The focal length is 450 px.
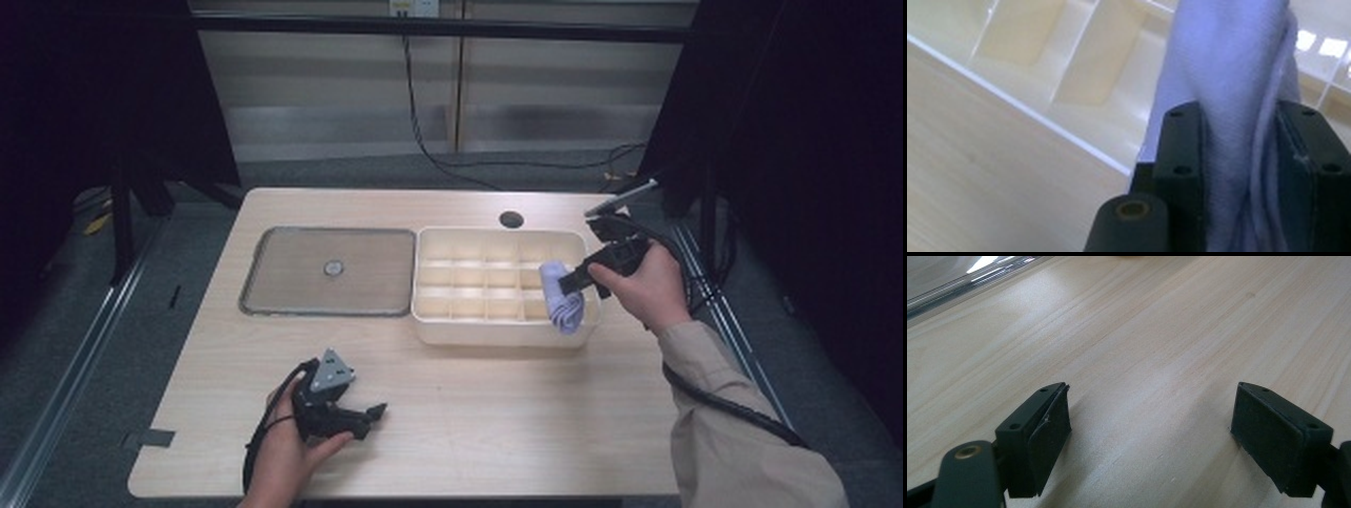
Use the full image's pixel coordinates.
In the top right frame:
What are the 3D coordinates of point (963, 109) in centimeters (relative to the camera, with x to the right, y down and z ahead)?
(-10.8, -1.1, 31.7)

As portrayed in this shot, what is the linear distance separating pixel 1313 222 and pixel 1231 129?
30 millimetres

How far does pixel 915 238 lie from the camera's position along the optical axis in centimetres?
32.9

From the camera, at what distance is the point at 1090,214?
26.9 cm

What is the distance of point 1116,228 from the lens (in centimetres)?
6.8

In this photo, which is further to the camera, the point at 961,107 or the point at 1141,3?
the point at 961,107

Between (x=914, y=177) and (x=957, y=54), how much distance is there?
0.14 m

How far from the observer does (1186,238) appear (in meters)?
0.08

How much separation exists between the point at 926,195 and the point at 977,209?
0.147ft

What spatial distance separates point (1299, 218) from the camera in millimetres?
79

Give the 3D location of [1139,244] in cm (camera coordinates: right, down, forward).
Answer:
(0.2, 1.7, 6.4)

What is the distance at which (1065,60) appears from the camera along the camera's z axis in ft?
0.93

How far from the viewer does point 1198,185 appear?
75mm

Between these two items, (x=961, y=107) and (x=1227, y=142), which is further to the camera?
(x=961, y=107)

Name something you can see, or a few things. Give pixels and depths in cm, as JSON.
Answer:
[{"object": "rolled lavender cloth", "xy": [1233, 62], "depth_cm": 9.9}, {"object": "cream divided organizer box", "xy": [932, 11], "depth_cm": 27.5}]

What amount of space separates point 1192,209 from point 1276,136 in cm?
3.5

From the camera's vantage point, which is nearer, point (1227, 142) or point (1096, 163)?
point (1227, 142)

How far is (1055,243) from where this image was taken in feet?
0.91
